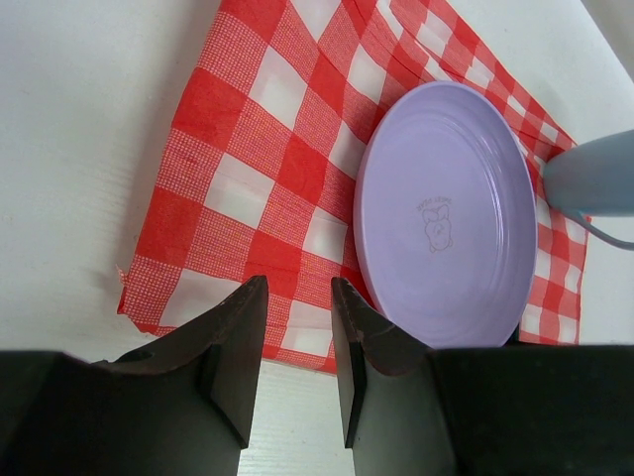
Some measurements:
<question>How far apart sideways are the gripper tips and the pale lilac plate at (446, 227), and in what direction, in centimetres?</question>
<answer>Right by 10.2 cm.</answer>
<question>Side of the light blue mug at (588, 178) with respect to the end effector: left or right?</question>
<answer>Right.</answer>
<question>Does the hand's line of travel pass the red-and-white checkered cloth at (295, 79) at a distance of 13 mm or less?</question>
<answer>No.</answer>
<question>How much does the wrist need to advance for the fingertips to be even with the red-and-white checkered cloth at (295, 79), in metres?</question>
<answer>About 0.108 m.</answer>
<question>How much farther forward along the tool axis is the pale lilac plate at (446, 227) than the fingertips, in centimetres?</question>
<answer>About 11.2 cm.</answer>
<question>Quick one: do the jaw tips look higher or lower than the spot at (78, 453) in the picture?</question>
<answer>Higher.</answer>
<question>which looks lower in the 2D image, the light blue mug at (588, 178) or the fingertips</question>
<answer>The fingertips.</answer>
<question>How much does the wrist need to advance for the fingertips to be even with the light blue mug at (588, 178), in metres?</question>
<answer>About 0.189 m.</answer>
